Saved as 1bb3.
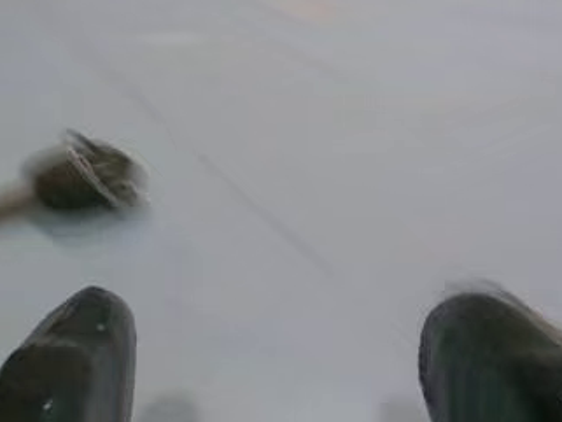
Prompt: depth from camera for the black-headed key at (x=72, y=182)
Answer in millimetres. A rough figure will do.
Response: 195 mm

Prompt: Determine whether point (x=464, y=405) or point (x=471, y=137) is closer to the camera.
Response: point (x=464, y=405)

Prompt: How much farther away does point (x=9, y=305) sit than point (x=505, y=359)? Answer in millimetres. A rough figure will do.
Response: 82 mm

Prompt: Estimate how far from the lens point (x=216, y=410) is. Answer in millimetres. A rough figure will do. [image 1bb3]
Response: 146 mm

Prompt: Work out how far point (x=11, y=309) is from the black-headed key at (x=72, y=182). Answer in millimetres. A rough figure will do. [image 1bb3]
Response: 47 mm

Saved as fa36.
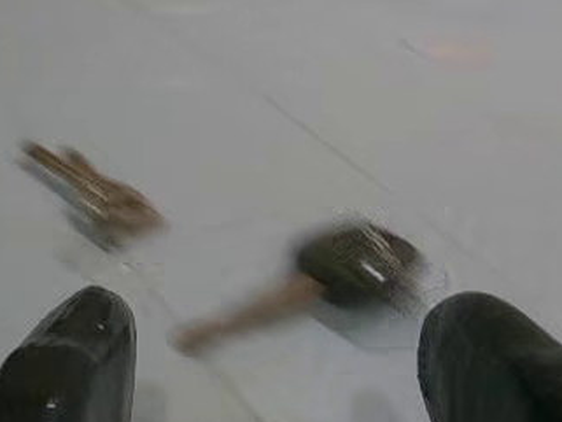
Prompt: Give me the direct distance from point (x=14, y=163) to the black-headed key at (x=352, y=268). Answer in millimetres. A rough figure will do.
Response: 108 mm

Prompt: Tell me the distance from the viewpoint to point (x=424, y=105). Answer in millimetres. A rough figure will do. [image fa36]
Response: 332 mm

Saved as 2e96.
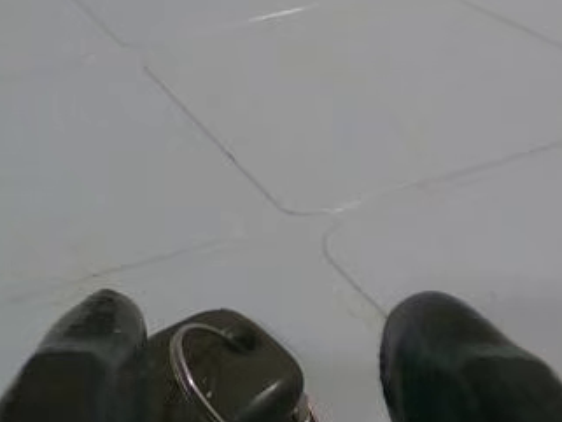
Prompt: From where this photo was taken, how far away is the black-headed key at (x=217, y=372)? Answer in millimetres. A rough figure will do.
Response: 105 mm

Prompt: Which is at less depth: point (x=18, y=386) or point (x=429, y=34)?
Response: point (x=18, y=386)

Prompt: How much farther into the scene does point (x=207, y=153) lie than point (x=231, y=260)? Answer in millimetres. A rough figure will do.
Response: 34 mm

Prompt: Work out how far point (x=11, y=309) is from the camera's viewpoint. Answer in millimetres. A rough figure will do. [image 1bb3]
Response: 161 mm

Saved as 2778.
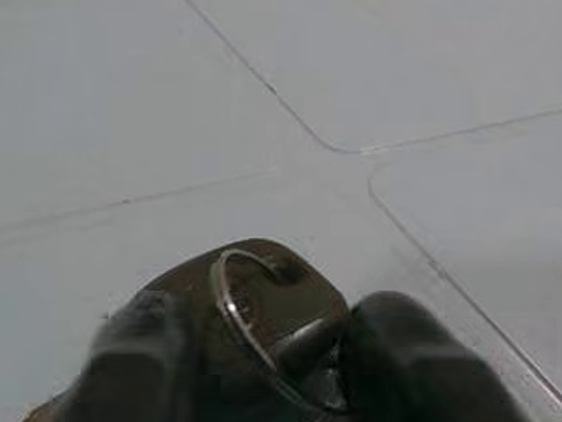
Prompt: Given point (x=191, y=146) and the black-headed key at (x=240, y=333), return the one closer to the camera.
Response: the black-headed key at (x=240, y=333)

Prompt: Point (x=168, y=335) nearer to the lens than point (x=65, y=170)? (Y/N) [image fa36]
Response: Y

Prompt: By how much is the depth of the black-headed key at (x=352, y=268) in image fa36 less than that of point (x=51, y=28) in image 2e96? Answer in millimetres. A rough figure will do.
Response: 66 mm

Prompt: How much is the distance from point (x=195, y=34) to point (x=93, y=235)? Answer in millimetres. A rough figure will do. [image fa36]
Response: 196 mm

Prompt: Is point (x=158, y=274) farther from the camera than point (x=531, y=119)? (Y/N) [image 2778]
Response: N

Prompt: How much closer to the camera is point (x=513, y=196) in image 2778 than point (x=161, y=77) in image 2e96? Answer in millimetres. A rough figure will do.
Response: 76 mm

